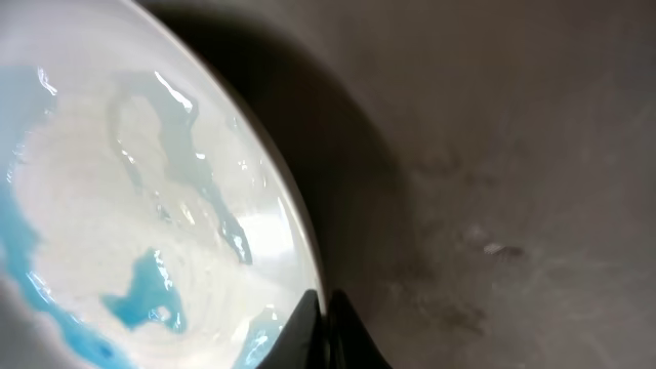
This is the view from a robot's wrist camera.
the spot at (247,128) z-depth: 3.8 in
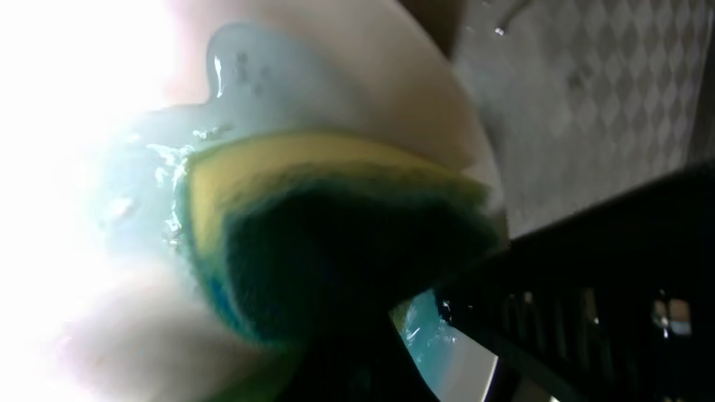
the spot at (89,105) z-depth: 2.7 in
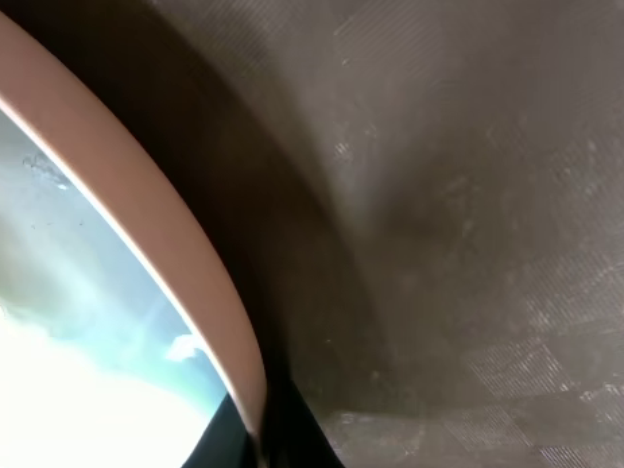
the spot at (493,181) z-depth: 2.2 in
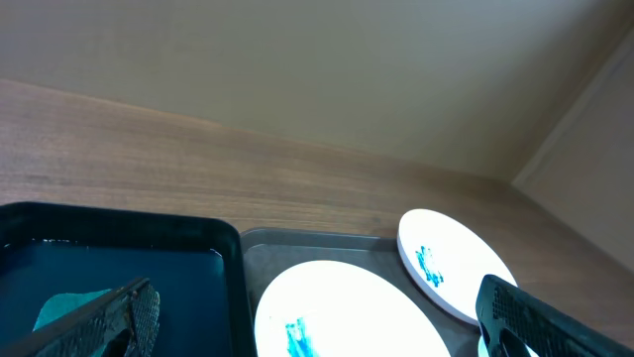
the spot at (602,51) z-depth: 31.3 in
